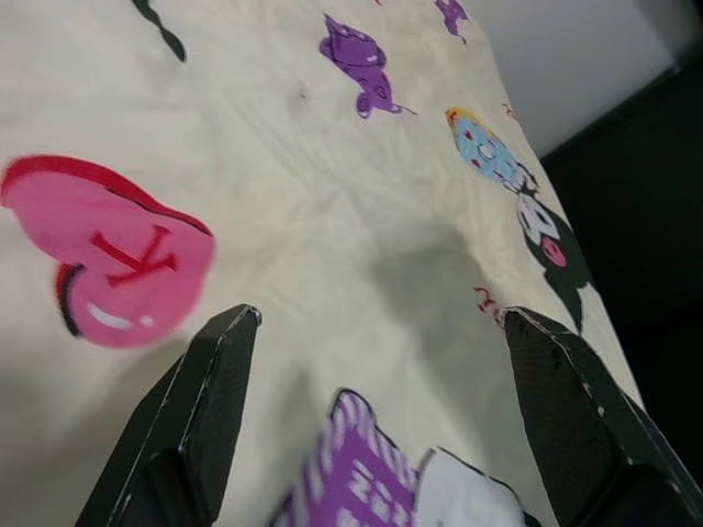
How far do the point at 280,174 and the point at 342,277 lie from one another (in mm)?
64

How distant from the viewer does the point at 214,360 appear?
0.266ft

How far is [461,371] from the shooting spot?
25.5cm

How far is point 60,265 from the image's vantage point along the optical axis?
137 millimetres

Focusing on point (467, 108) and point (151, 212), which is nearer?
point (151, 212)

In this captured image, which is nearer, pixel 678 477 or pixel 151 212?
pixel 678 477

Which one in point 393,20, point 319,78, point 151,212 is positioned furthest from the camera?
point 393,20

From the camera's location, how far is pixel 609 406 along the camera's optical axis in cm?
7.2

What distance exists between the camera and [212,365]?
80mm

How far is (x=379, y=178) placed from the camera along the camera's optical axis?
30.6 centimetres

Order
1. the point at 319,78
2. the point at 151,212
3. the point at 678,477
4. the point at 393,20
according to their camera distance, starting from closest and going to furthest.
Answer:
the point at 678,477 < the point at 151,212 < the point at 319,78 < the point at 393,20

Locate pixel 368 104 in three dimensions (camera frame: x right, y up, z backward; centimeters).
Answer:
(1.2, 12.3, -35.3)

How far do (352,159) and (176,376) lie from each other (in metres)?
0.236

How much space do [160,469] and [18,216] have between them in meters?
0.112

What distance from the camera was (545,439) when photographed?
87 millimetres

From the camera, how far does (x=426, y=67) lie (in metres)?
0.524

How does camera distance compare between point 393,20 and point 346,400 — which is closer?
point 346,400

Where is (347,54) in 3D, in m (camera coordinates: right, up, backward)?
(-0.005, 0.174, -0.376)

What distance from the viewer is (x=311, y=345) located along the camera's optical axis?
0.191 metres

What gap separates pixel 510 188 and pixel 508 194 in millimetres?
23

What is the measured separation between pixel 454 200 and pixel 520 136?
384 millimetres

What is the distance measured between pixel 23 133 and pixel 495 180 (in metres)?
0.432

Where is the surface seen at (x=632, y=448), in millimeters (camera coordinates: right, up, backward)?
(41, -28, -66)
